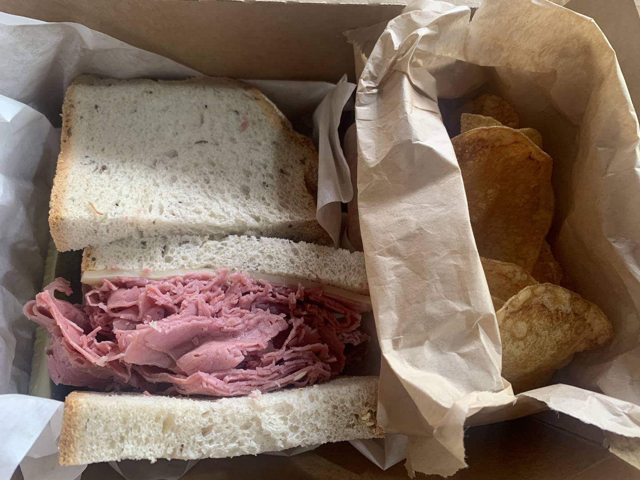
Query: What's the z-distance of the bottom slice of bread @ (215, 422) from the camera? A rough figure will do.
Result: 22 centimeters.
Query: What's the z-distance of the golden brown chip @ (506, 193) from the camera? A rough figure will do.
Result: 25 centimeters.
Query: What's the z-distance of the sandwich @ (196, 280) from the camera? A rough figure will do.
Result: 24 centimeters.
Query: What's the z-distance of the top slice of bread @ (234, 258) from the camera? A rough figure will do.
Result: 25 centimeters.
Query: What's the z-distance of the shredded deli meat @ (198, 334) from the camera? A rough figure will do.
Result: 23 centimeters.
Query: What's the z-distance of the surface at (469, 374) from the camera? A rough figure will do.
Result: 20 centimeters.
